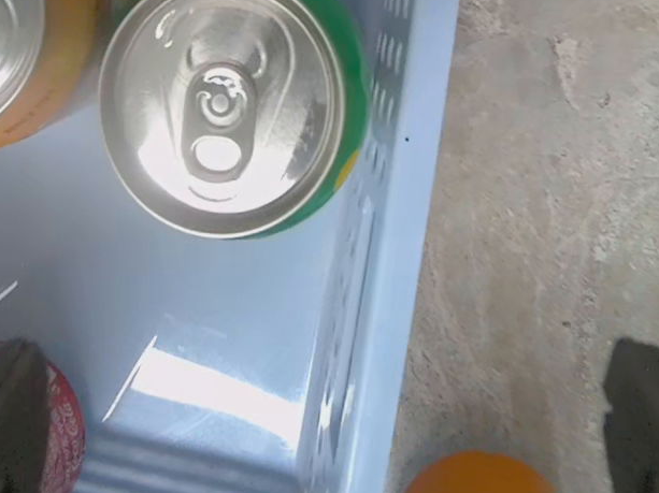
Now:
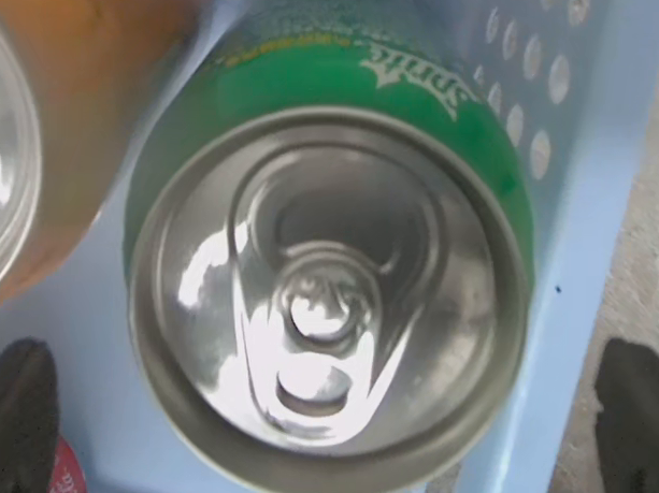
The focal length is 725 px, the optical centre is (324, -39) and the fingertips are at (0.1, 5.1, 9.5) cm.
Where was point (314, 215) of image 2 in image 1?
[214, 41]
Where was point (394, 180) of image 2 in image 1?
[263, 19]
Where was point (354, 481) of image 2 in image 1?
[247, 232]
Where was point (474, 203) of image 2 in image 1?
[313, 33]
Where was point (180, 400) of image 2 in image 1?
[136, 179]
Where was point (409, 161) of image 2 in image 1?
[272, 6]
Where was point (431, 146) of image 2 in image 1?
out of view
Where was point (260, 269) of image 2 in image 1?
[180, 77]
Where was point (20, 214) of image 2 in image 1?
[30, 53]
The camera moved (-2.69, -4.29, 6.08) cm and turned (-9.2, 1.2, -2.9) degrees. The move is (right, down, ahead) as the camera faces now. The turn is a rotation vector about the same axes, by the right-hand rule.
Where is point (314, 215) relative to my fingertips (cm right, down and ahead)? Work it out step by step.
In image 1: (214, 41)
Lens distortion: small
Corrected for the turn = (214, 41) rotated by (9.2, -1.2, 2.9) degrees = (198, -82)
Disparity in y = -82 − 215 = -297 px
Pixels from centre = -82 − (-39) = -43 px
Depth = (focal length × move down − pixels from centre × move ahead) / disparity = (725 × (-4.29) − (-43) × 6.08) / (-297) = (-3110.25 − (-261.44)) / (-297) = -2848.81 / (-297) = 9.6 cm
Right of the camera ≈ -0.1 cm
Down from the camera ≈ 3.1 cm
From the fingertips = (right, down, depth) − fingertips = (-0.1, 3.1, 9.6) − (0.1, 5.1, 9.5) = (-0.2, -2.0, 0.1) cm
Between the fingers? maybe
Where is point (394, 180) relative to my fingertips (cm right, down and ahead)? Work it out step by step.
In image 1: (263, 19)
Lens distortion: small
Corrected for the turn = (263, 19) rotated by (9.2, -1.2, 2.9) degrees = (248, -101)
Disparity in y = -101 − 180 = -281 px
Pixels from centre = -101 − (-39) = -62 px
Depth = (focal length × move down − pixels from centre × move ahead) / disparity = (725 × (-4.29) − (-62) × 6.08) / (-281) = (-3110.25 − (-376.96)) / (-281) = -2733.29 / (-281) = 9.7 cm
Right of the camera ≈ 0.9 cm
Down from the camera ≈ 2.7 cm
From the fingertips = (right, down, depth) − fingertips = (0.9, 2.7, 9.7) − (0.1, 5.1, 9.5) = (0.8, -2.4, 0.2) cm
Between the fingers? no
